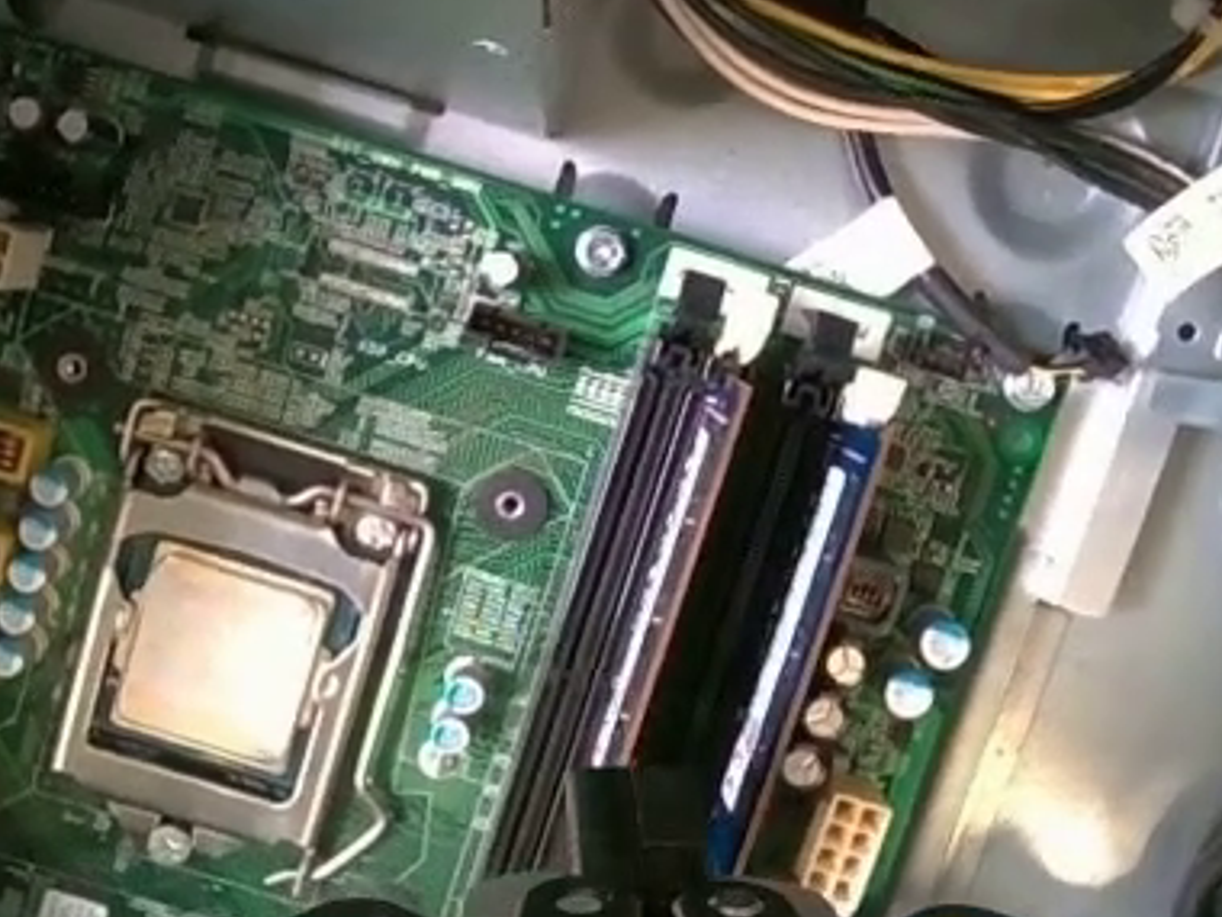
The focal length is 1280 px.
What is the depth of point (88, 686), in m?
0.210
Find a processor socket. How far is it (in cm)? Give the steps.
Location: (265, 574)
Opposite edges: (208, 825), (294, 442)
Size in pixels = sqrt((294 - 208)**2 + (825 - 442)**2) = 393 px
True size ~ 6.6 cm
Depth = focal length * true size / size in pixels = 1280 * 6.6 / 393 = 21.5 cm
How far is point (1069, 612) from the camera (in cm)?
22.6
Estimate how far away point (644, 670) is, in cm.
19.1
